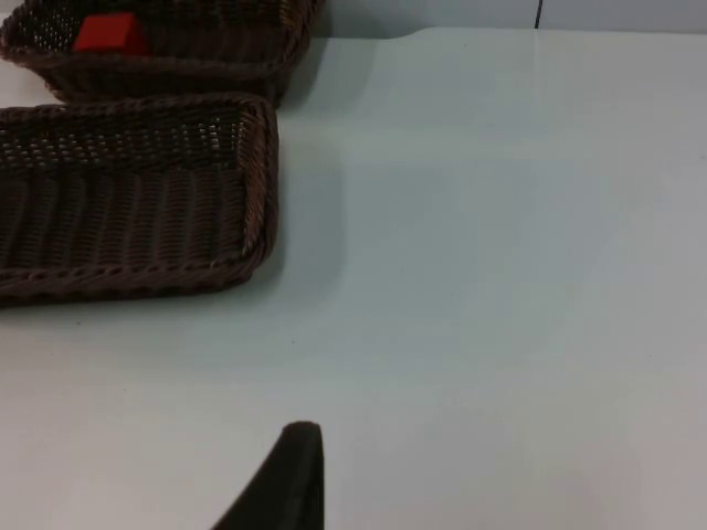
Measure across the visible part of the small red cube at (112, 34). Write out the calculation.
True span ≈ 5.5 cm
Edges: (80, 34), (141, 34)
Span in the image = 141 − 80 = 61 px
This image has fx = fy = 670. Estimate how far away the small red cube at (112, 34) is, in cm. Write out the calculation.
Depth = focal length × true span / span in the image = 670 × 5.5 / 61 = 60.4 cm
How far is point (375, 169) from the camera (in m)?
0.586
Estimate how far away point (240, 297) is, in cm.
49.7
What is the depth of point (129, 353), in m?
0.468
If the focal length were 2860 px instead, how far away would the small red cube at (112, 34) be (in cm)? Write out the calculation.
Depth = focal length × true span / span in the image = 2860 × 5.5 / 61 = 257.9 cm
